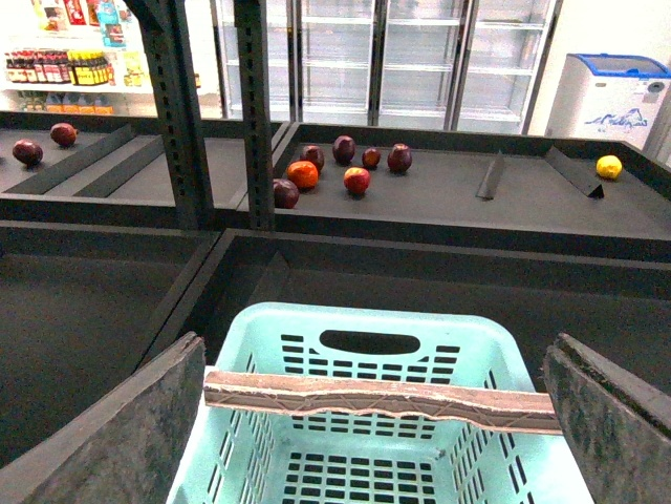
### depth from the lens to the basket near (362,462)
49.4 centimetres

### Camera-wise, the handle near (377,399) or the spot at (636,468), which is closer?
the spot at (636,468)

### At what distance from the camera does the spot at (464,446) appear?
44.7 centimetres

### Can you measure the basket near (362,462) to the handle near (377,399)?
32.5 centimetres

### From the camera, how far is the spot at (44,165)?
131.3 centimetres

